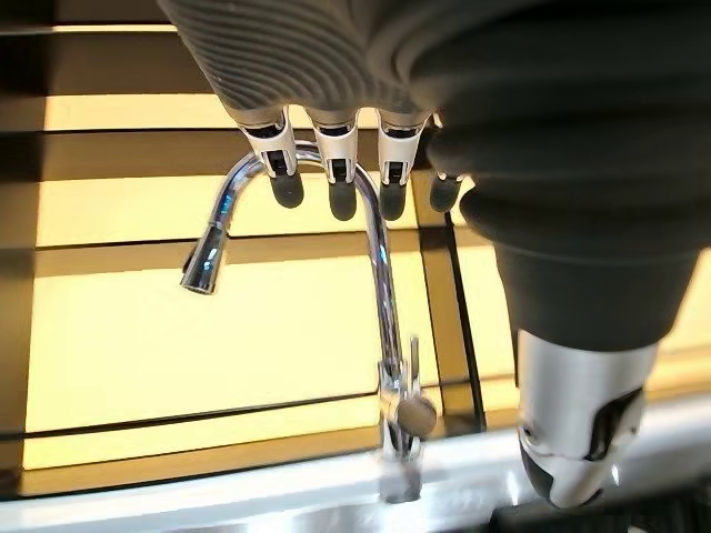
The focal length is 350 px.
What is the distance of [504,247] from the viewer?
6.4cm

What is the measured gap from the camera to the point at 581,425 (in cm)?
7.2

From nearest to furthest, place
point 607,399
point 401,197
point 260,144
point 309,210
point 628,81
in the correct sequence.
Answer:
1. point 628,81
2. point 607,399
3. point 260,144
4. point 401,197
5. point 309,210

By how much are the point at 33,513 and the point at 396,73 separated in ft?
1.20

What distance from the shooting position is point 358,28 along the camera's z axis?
0.06 m

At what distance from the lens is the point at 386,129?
13.8 centimetres

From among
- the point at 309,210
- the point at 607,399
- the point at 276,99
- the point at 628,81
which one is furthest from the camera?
the point at 309,210

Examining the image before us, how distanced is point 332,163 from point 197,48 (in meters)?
0.09

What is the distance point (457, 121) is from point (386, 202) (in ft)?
0.50

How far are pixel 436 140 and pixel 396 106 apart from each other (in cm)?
3.2

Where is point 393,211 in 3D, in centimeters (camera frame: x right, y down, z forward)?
(2.0, -4.8, 21.9)

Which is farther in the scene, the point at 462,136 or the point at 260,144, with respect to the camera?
the point at 260,144

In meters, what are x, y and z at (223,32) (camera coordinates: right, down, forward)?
(-0.028, -0.051, 0.069)

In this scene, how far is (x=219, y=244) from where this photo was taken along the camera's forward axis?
24.7cm

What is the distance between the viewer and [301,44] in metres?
0.07

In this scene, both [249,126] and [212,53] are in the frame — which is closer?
[212,53]

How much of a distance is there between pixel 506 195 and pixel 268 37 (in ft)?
0.18

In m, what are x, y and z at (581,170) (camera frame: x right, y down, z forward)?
(0.029, -0.015, 0.046)

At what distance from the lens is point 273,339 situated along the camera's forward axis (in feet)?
1.93

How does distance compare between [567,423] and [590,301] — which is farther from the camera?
[567,423]

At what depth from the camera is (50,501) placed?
0.26m

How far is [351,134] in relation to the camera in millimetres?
143

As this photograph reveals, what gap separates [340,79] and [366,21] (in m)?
0.02
